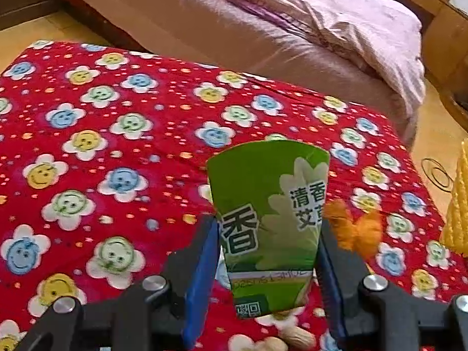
From this view, does the green carton at [268, 188] appear narrower than 7.5 cm? True or false?
True.
Is the green carton at [268, 188] farther from the camera or closer to it than the red smiley-flower cloth at [72, 181]?
closer
Someone wants to drag the red smiley-flower cloth at [72, 181] to the green carton at [268, 188]. Do they drag it right or left in the picture?
right
